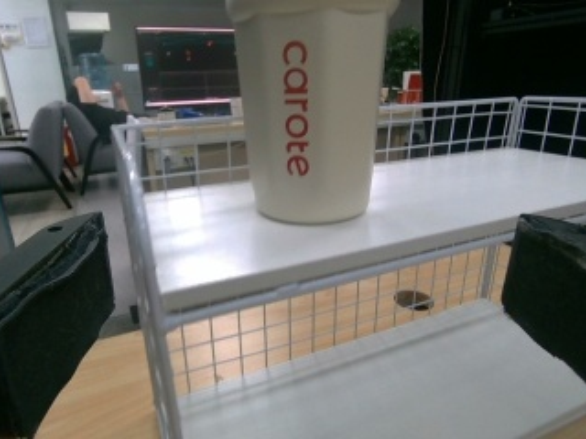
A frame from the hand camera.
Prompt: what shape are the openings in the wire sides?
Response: rectangular, like a grid

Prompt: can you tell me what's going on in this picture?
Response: a white cup with red lettering stands on the top level of a white wire rack between two black gripper fingers, with chairs and a screen in the room behind.

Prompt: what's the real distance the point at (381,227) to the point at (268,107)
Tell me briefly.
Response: Around 8.9 centimetres, point to point.

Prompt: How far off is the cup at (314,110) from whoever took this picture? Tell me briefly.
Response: Roughly 19.7 centimetres.

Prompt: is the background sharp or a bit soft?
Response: a bit soft and grainy

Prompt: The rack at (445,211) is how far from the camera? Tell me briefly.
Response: Estimated at 24.5 centimetres.

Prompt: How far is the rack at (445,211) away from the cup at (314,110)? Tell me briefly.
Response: Somewhere around 10.6 centimetres.

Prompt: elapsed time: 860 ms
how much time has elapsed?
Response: 860 ms have elapsed.

